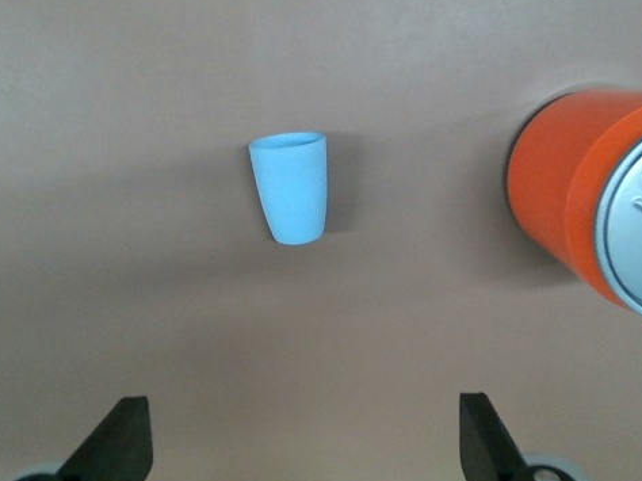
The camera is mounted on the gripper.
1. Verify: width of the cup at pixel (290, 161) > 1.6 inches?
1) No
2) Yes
2
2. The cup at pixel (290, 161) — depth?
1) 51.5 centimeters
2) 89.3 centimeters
1
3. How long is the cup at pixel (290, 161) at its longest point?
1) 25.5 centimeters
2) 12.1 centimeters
2
